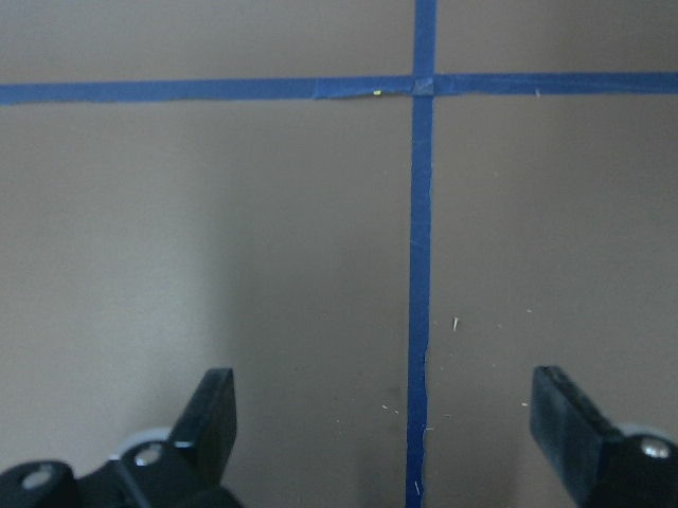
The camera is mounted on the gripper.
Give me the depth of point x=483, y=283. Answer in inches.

9.4 in

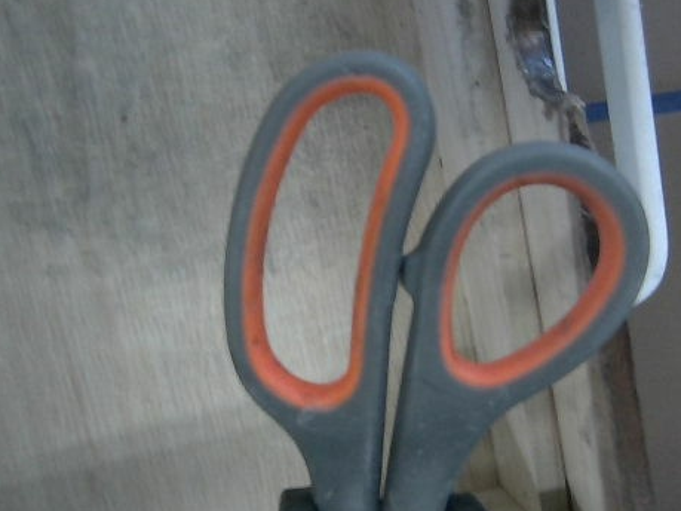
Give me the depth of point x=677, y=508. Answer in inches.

14.3 in

